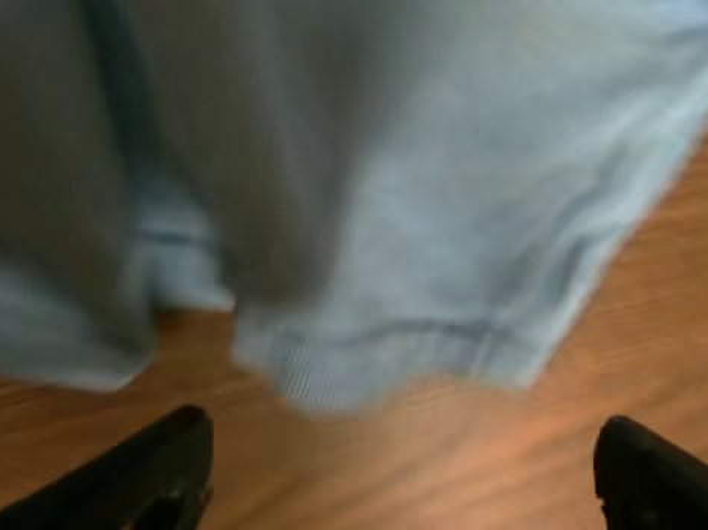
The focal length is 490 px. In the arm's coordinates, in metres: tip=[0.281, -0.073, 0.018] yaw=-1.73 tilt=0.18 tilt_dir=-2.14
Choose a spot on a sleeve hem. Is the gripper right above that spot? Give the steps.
Sleeve hem: pixel (375, 350)
Spot straight below the gripper: (385, 336)
Gap right in the image: about -0.002 m
Gap up in the image: about -0.003 m
Image right, in the arm's axes = (cos(yaw), sin(yaw)) = (cos(-1.73), sin(-1.73)) = (-0.159, -0.987)
Image up, in the arm's axes = (-sin(yaw), cos(yaw)) = (0.987, -0.159)
Move = gap right * image right + gap up * image up = -0.002 * (-0.159, -0.987) + (-0.003) * (0.987, -0.159) = (-0.003, 0.002) m
Goal = tip + move = (0.281, -0.073) + (-0.003, 0.002) = (0.278, -0.071) m
Distance to move = sqrt((-0.003)^2 + 0.002^2) = 0.004 m
Lined up (within 0.02 m)? 0.004 < 0.02, so yes
